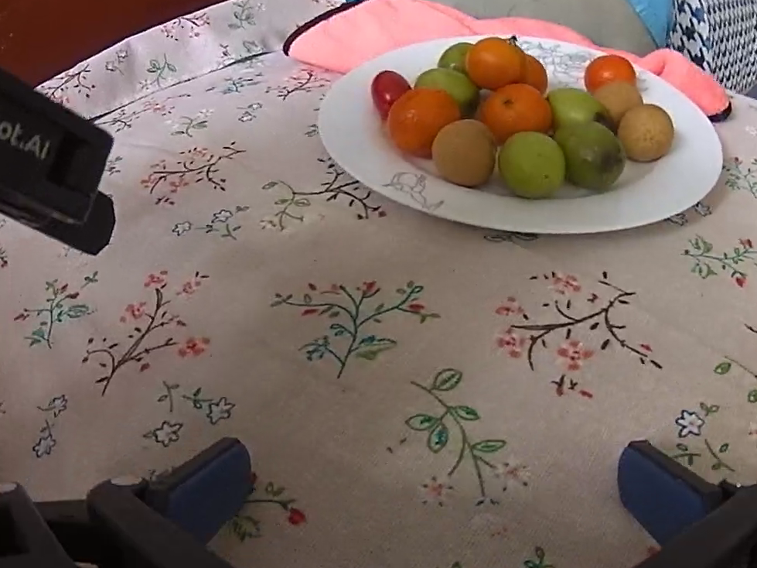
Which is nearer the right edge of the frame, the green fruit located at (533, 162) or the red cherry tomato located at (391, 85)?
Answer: the green fruit
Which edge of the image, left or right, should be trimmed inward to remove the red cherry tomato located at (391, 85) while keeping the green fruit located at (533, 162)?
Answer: left
